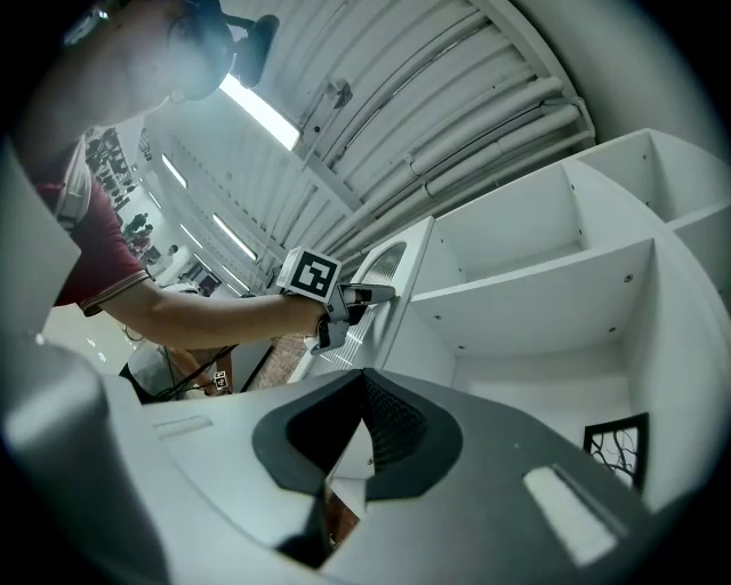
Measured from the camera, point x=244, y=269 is 440.6 cm away.
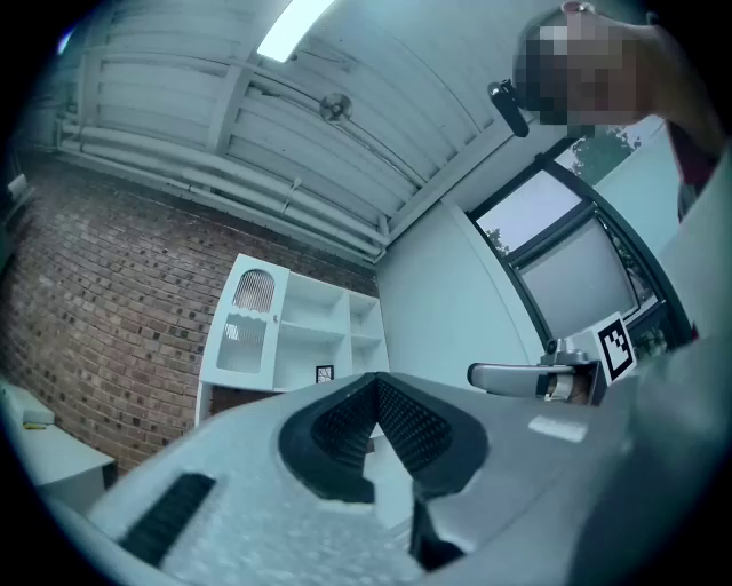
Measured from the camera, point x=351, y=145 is 121.0 cm away.
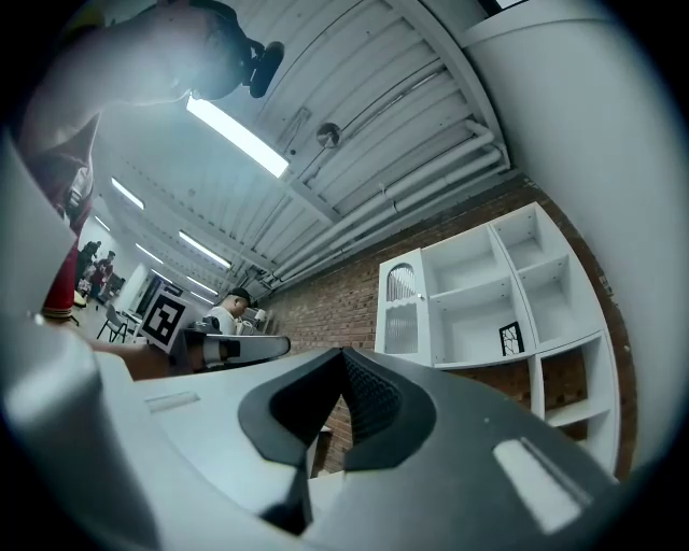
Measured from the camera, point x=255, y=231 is 248.0 cm away.
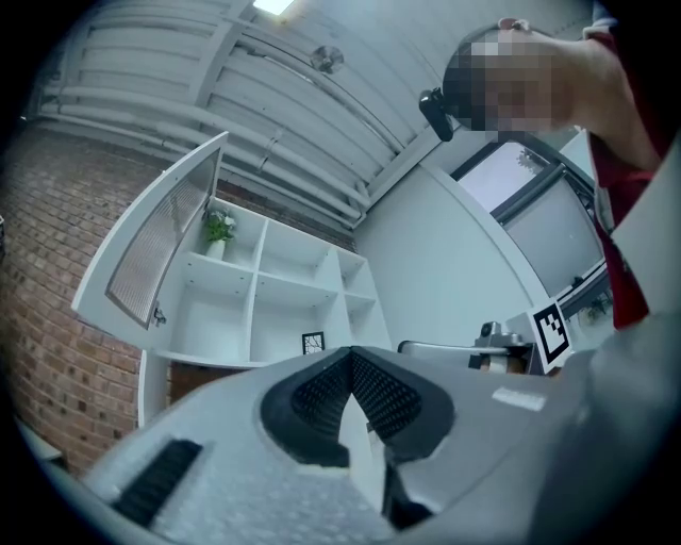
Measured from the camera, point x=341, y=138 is 124.3 cm away.
